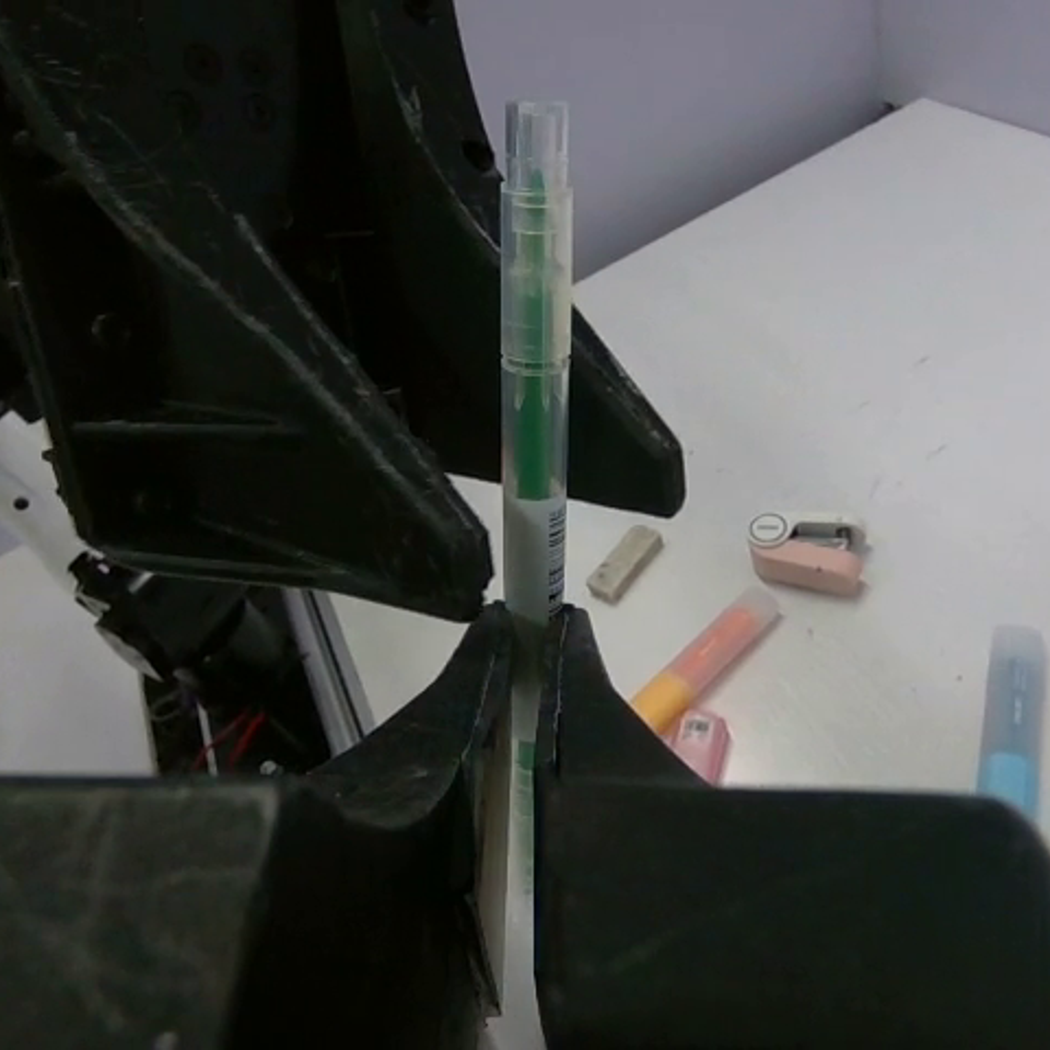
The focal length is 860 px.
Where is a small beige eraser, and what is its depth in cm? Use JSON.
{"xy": [633, 552], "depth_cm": 53.3}
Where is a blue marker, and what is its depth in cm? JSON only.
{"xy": [1009, 775], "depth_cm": 37.4}
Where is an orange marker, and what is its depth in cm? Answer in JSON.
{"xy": [740, 624], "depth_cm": 47.2}
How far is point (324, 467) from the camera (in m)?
0.12
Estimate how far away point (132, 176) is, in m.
0.12
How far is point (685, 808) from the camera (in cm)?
3.4
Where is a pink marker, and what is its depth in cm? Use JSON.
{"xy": [703, 733], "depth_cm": 43.4}
